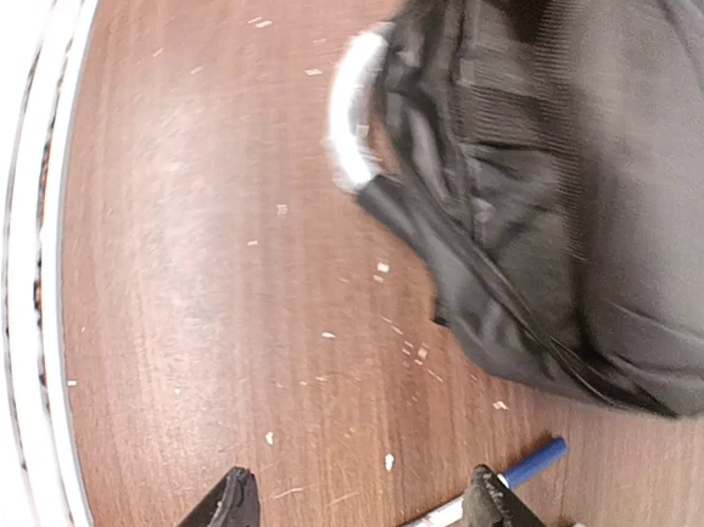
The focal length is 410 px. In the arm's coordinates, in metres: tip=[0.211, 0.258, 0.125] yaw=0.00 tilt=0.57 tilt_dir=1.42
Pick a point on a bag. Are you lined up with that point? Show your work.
Bag: at (515, 169)
Where the gripper would land: (339, 407)
Gap right in the image ≈ 0.077 m
Gap up in the image ≈ 0.107 m
Image right, in the arm's axes = (cos(yaw), sin(yaw)) = (cos(0.00), sin(0.00)) = (1.000, 0.000)
Image up, in the arm's axes = (-sin(yaw), cos(yaw)) = (0.000, 1.000)
Move = gap right × image right + gap up × image up = 0.077 × (1.000, 0.000) + 0.107 × (0.000, 1.000) = (0.077, 0.107) m
Target = tip + move = (0.211, 0.258) + (0.077, 0.107) = (0.288, 0.365) m
Distance to move = √(0.077² + 0.107²) = 0.132 m
Lined up (within 0.02 m)? 0.132 ≥ 0.02, so no
